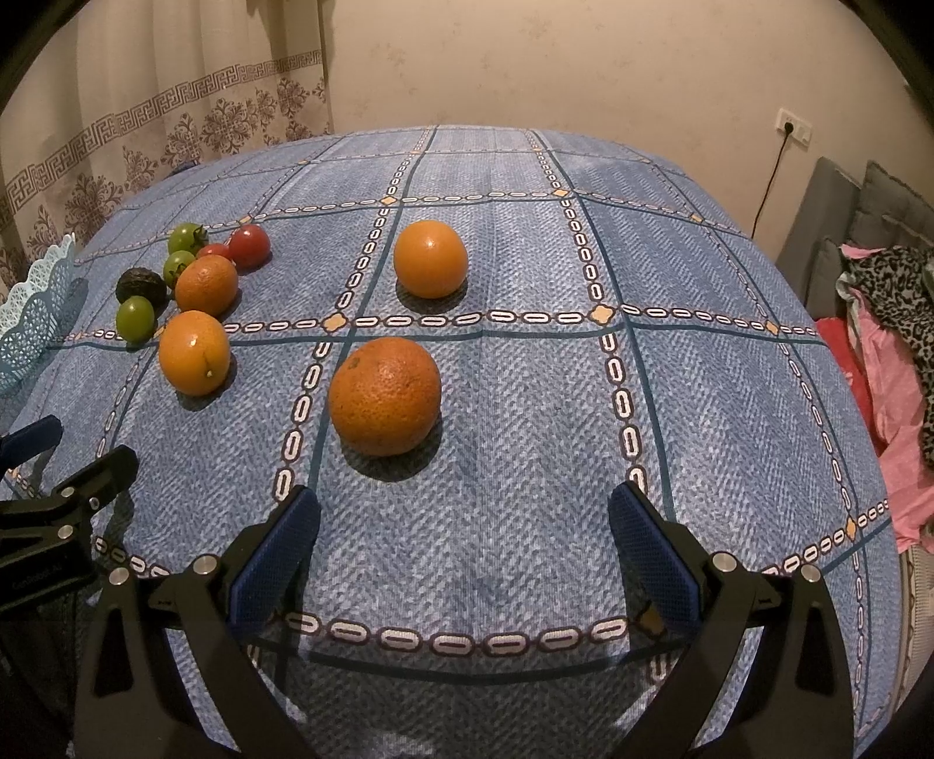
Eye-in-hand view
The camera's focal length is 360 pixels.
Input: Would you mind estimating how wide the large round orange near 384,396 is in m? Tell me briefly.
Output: To fit around the large round orange near 384,396, the fingers should spread 0.036 meters.
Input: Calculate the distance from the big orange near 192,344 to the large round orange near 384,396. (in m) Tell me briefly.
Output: Straight-line distance, the big orange near 192,344 to the large round orange near 384,396: 0.097 meters.
